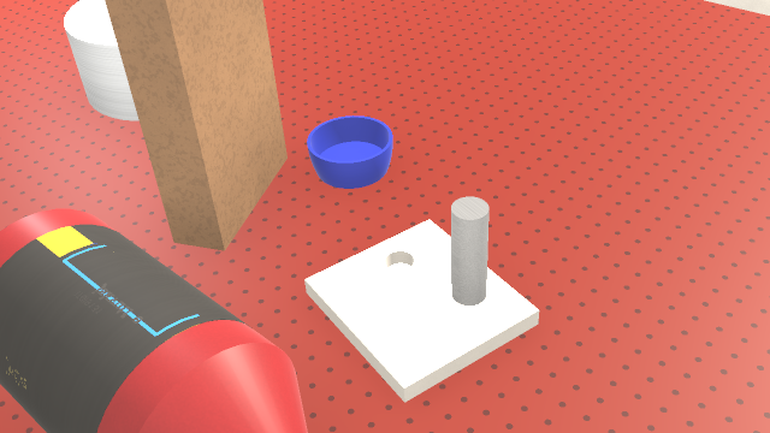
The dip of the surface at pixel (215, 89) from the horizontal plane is 90°.
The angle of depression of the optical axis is 39°.
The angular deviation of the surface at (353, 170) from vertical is 5°.
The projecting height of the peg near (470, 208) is 2 inches.
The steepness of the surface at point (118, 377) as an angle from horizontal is 28°.
